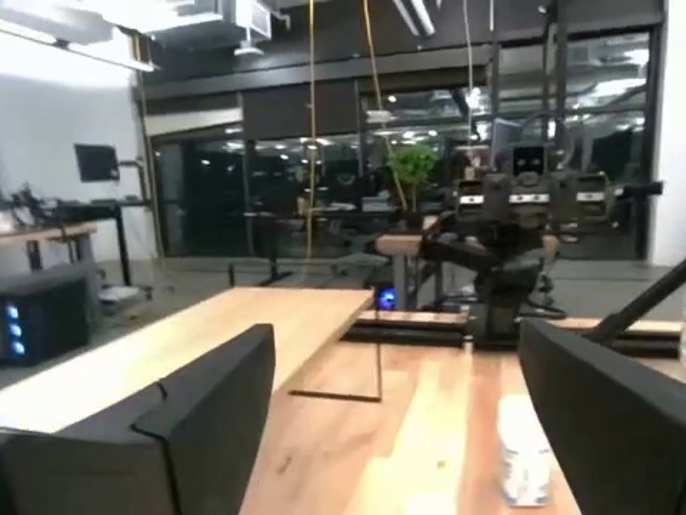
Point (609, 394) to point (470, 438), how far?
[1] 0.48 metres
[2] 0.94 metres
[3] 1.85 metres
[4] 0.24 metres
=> 1
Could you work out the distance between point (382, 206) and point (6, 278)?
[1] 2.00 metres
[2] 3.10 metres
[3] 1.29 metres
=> 2
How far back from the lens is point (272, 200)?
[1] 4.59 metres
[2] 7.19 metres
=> 1
